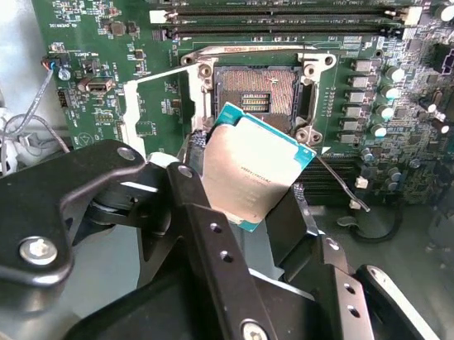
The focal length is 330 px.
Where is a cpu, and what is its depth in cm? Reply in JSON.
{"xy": [258, 160], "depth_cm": 14.3}
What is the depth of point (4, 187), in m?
0.070
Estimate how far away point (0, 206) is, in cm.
6.6
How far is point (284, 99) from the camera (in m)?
0.230
